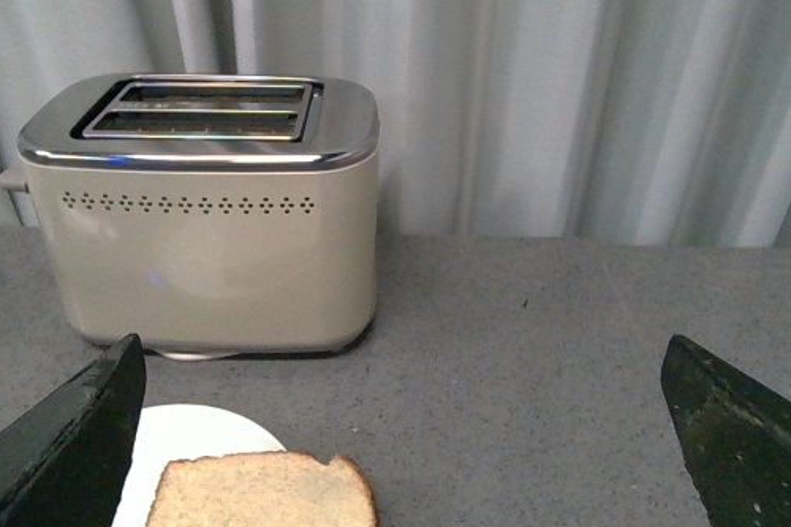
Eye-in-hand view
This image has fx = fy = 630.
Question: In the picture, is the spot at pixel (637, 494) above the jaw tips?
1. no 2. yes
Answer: 1. no

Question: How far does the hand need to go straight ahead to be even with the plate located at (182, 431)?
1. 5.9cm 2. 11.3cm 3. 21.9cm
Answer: 3. 21.9cm

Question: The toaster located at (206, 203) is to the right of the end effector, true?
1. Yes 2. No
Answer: 2. No

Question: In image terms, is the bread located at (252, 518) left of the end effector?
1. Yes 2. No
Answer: 1. Yes

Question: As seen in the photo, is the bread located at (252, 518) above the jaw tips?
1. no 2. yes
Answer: 1. no

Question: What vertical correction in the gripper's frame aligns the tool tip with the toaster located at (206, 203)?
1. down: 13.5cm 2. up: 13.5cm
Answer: 1. down: 13.5cm

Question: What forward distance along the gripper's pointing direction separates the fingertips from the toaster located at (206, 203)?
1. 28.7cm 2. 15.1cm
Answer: 1. 28.7cm

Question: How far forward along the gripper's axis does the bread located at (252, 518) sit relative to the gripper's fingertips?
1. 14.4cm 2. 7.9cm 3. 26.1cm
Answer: 1. 14.4cm

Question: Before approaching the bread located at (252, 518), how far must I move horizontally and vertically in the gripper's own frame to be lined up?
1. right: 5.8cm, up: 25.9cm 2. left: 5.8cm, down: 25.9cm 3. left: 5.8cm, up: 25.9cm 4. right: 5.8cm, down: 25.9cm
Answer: 2. left: 5.8cm, down: 25.9cm

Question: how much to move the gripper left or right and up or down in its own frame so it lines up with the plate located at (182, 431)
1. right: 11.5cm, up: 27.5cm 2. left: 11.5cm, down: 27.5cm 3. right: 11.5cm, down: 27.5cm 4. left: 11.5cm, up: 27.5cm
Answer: 2. left: 11.5cm, down: 27.5cm

